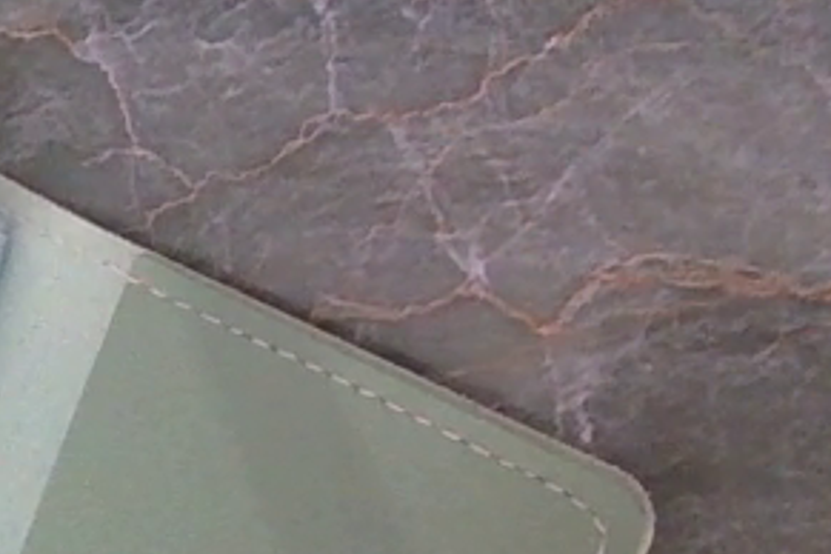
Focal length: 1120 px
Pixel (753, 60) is 0.0 inches above the counter.
